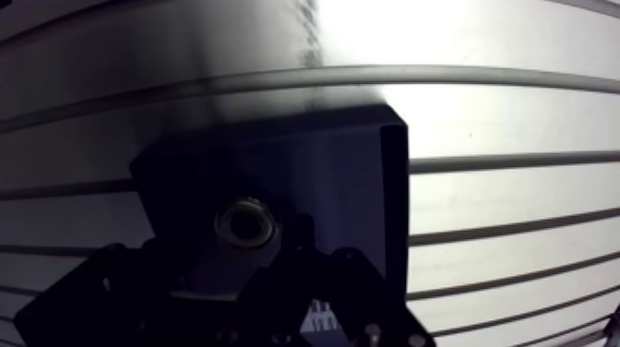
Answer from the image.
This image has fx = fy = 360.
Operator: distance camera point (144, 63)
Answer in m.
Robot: 0.155
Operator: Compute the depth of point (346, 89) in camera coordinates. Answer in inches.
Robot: 6.5
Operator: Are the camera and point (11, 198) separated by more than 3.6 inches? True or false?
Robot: true
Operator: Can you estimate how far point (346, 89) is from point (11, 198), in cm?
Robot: 24.5
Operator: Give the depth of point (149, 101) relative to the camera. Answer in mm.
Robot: 168
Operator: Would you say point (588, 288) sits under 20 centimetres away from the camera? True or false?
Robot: false
